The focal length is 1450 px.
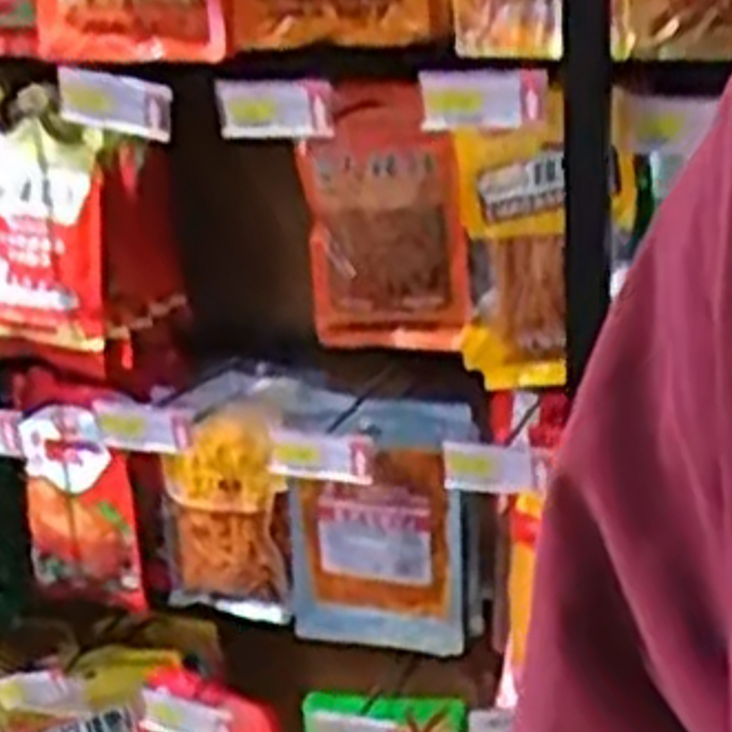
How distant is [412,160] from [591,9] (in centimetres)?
37.2

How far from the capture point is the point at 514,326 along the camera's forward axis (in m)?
1.34

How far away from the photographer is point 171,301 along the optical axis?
154.2 centimetres

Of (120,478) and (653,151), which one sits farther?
(120,478)

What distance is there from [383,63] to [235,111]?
0.15 meters

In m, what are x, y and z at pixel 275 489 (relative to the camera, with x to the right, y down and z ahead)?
(-0.089, 0.122, 1.433)

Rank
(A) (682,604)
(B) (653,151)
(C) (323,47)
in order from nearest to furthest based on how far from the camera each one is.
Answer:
(A) (682,604) < (B) (653,151) < (C) (323,47)

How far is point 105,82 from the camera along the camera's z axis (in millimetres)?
1223

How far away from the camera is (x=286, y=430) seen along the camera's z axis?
1306mm

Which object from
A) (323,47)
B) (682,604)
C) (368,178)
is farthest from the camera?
(368,178)

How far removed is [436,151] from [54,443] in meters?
0.49

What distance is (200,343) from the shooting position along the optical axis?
1705mm

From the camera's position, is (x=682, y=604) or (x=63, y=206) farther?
(x=63, y=206)

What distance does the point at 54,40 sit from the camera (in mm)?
1254

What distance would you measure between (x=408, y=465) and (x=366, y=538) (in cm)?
11.7

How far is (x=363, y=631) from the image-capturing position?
58.25 inches

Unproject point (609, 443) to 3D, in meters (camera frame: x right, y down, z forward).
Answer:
(0.063, 0.020, 0.372)

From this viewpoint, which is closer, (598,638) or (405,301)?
(598,638)

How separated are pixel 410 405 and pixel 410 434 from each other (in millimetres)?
28

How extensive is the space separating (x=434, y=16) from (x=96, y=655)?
2.464 feet

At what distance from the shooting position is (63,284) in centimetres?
143.1

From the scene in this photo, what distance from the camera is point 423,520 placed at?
1.38 m

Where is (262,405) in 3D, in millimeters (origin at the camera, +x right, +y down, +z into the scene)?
(-105, 41, 1491)
